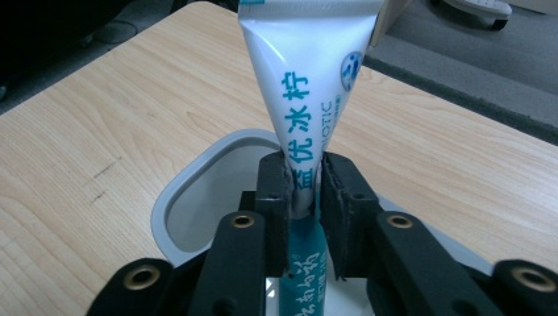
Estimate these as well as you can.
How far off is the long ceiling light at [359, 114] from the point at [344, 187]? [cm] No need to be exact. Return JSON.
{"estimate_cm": null}

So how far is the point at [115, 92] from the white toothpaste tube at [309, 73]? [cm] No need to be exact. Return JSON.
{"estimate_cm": 32}

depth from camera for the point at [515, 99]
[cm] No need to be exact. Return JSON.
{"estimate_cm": 115}

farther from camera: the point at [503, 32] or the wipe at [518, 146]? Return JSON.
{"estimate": null}

